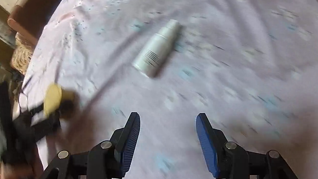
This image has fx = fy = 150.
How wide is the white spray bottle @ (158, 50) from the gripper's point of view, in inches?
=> Somewhere near 1.5 in.
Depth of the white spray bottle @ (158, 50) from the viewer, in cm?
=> It's roughly 20.7 cm from the lens.
